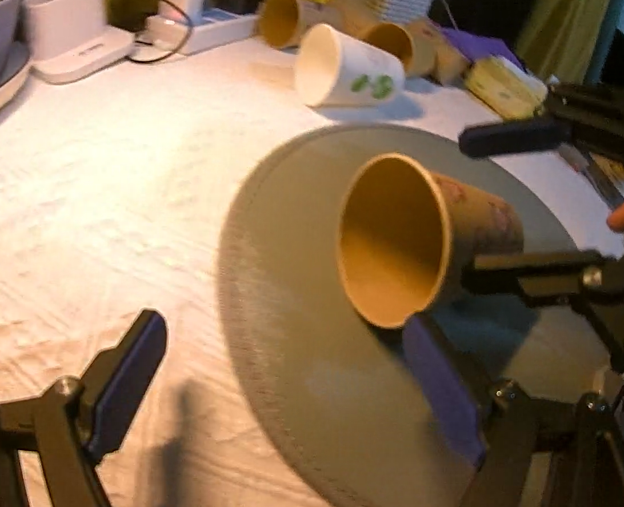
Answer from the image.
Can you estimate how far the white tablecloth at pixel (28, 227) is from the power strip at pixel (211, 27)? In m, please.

About 0.281 metres.

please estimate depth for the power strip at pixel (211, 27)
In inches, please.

About 11.8 inches from the camera.

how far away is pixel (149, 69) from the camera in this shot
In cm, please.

Maybe 26.6 centimetres.

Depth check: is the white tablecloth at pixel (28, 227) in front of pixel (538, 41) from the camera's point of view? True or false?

True.

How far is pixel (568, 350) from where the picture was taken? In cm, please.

Close to 19.2 centimetres.

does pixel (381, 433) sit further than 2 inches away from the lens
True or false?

True.

